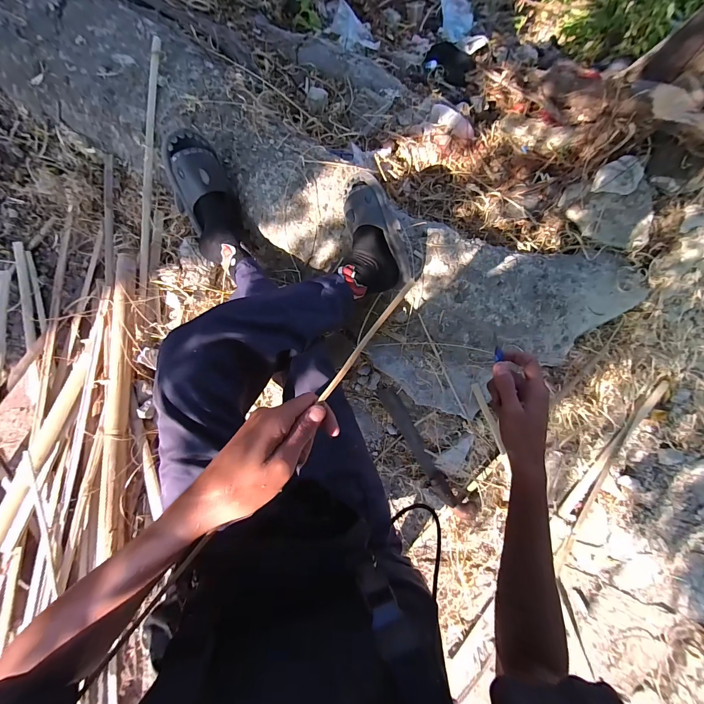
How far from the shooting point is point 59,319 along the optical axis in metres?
0.822

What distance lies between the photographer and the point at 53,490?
741 mm

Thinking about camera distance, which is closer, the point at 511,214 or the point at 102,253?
the point at 102,253

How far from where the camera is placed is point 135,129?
848mm

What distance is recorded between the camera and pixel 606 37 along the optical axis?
56.58 inches

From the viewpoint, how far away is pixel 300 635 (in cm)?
42.5

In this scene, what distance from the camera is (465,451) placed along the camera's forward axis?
862 millimetres

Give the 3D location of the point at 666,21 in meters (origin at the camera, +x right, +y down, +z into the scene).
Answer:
(1.311, -1.377, 1.315)

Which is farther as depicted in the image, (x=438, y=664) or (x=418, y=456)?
(x=418, y=456)

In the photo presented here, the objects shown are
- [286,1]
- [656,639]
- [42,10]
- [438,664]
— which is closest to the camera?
[438,664]

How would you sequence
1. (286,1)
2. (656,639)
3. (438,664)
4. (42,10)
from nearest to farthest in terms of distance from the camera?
1. (438,664)
2. (42,10)
3. (656,639)
4. (286,1)

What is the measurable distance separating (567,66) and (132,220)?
1.807 metres

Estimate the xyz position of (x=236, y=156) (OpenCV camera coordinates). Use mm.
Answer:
(-317, -534, 863)

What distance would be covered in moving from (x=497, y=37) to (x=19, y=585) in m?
2.565

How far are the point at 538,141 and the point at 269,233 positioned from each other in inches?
41.92

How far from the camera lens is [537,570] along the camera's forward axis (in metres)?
0.389

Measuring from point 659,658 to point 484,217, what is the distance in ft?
4.770

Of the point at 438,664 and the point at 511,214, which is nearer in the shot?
the point at 438,664

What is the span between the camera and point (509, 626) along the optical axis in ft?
1.313

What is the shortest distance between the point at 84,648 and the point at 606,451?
1.216 metres

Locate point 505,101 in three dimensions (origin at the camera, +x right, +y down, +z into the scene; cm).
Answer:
(59.3, -96.6, 121.7)

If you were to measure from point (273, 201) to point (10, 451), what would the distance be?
939mm

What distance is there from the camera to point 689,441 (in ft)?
3.344
